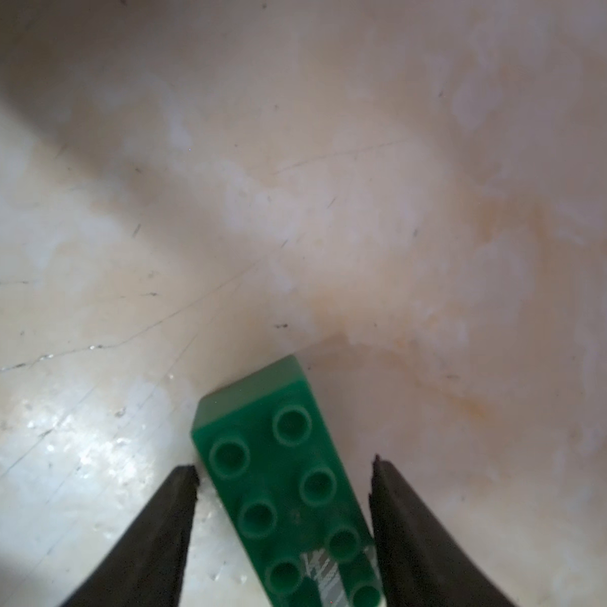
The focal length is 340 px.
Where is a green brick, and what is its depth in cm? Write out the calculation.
Location: (263, 443)
Edges: (233, 522), (345, 475)
Apparent span = √((345 - 233)² + (522 - 475)²) = 121 px
Real span ≈ 2.9 cm
Distance from the camera = focal length × real span / apparent span = 340 × 2.9 / 121 = 8.1 cm
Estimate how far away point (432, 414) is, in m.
0.115
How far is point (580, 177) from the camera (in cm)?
11.3
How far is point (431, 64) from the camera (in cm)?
10.3
